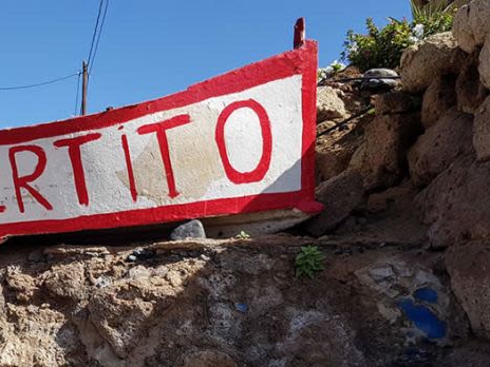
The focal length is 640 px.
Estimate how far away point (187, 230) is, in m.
4.176
